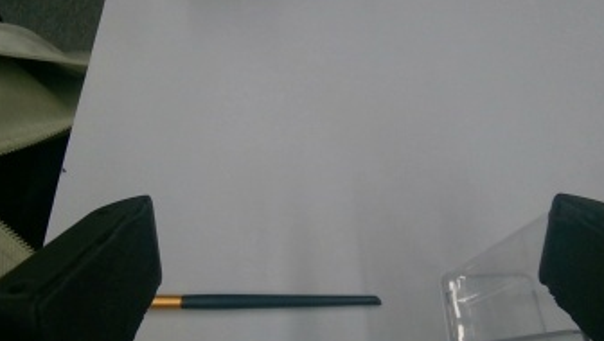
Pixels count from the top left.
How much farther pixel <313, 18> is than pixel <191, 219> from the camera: 86 mm.
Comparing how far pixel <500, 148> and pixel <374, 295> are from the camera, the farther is pixel <500, 148>.
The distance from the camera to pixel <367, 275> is 224 mm.
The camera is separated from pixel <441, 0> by 341 mm.
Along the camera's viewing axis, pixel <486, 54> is 316 mm out.
